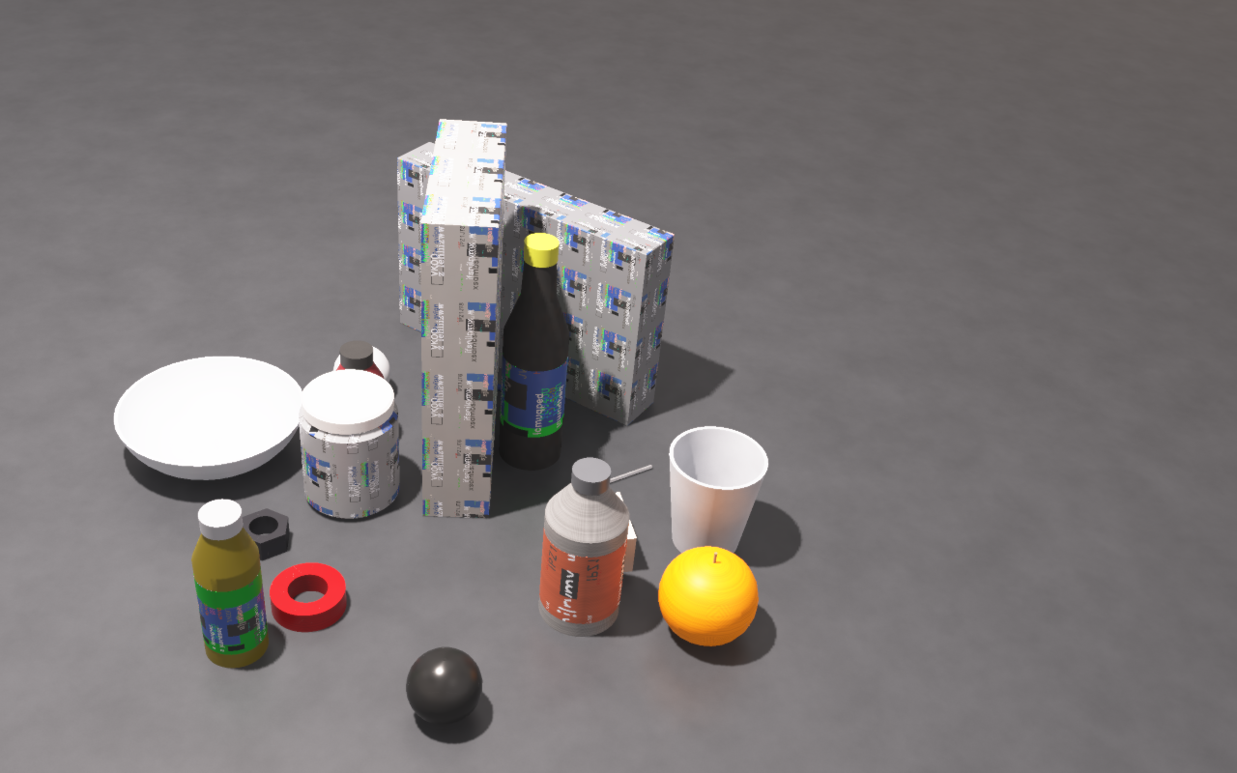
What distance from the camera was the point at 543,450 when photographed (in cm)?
118.7

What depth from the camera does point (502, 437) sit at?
1.194m

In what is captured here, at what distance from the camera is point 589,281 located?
1203 millimetres

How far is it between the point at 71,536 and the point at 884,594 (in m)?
0.700

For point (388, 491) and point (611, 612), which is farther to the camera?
point (388, 491)

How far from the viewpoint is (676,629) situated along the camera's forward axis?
1.011 metres

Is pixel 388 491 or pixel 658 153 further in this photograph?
pixel 658 153

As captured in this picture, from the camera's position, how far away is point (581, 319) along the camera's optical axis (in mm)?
1232

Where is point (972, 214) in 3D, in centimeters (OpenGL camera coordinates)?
(48.2, 23.3, -171.5)

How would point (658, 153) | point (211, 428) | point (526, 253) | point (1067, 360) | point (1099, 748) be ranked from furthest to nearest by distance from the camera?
point (658, 153), point (1067, 360), point (211, 428), point (526, 253), point (1099, 748)

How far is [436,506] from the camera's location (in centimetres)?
112.6

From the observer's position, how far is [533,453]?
1185 millimetres

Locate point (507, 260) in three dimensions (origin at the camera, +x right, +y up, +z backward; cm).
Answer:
(-11.0, 12.5, -124.9)

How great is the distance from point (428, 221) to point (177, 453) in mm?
384

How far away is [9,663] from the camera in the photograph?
37.77 inches

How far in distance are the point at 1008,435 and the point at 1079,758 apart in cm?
41.4

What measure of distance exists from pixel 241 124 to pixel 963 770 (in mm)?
1295
